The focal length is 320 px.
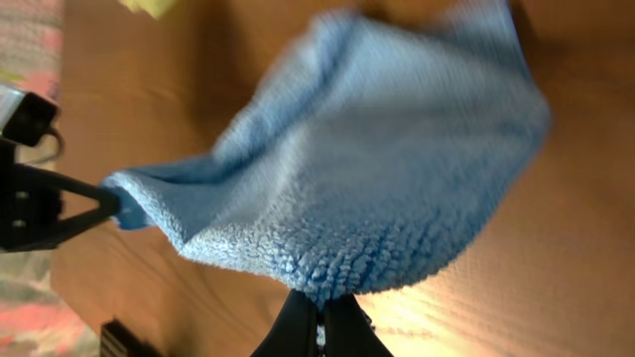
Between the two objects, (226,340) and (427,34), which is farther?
(226,340)

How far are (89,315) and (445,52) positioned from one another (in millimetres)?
761

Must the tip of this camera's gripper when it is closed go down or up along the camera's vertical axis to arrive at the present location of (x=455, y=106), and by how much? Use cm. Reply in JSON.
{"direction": "up", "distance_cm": 8.2}

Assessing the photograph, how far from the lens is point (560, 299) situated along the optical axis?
0.644 feet

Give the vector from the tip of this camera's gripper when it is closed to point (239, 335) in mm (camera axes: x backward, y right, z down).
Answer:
(-274, -86, 148)

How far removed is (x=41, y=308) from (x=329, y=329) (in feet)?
4.26

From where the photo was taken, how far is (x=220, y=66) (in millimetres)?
389

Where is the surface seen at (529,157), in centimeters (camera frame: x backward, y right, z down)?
(-20.1, 13.6, -1.3)

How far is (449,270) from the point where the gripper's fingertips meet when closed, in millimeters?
175

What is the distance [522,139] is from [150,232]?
488 mm

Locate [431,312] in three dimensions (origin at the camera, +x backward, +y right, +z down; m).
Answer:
(-0.242, 0.088, 0.103)

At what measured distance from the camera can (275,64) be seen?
33.5 cm

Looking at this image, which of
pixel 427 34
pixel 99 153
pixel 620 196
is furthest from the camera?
pixel 99 153

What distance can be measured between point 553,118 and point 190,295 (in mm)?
431

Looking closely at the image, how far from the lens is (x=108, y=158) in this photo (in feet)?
1.88

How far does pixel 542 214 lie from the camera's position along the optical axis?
0.20 meters

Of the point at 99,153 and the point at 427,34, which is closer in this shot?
the point at 427,34

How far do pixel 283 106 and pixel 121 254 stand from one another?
1.438 feet

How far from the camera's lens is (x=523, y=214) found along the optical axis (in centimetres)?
20.8

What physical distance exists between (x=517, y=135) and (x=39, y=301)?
1.30 meters

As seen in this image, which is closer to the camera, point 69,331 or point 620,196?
point 620,196

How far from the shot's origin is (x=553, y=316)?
19.8cm

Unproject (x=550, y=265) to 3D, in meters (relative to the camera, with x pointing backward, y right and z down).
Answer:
(-0.199, 0.147, 0.055)

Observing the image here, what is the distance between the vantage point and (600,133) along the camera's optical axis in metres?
0.18

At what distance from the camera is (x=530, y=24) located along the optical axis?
206 mm

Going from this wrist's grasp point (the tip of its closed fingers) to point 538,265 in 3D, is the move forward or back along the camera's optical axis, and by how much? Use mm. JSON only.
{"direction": "forward", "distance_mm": 108}

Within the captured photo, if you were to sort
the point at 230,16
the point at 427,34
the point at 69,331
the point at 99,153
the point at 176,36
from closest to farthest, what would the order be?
the point at 427,34 → the point at 230,16 → the point at 176,36 → the point at 99,153 → the point at 69,331
